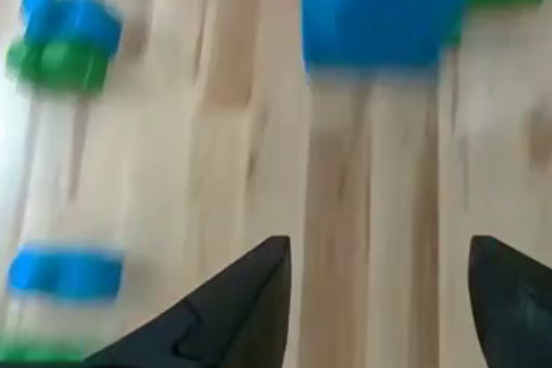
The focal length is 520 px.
Is a gripper opening of 2 cm too small to fit around the small blue plastic block at (69, 273)? Answer yes or no.
Answer: yes
For the small blue plastic block at (69, 273) to reach the small green plastic block at (65, 65), which vertical direction in the image does it need to move?
Answer: up
Must the small green plastic block at (65, 65) go left or right to be in the horizontal centre of the picture?
Answer: right
